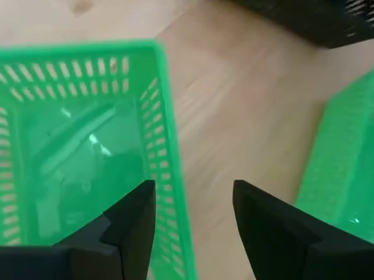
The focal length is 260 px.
TCP approach distance the green basket at pixel (55,144) - 0.079 meters
required lateral move for the green basket at pixel (55,144) - left
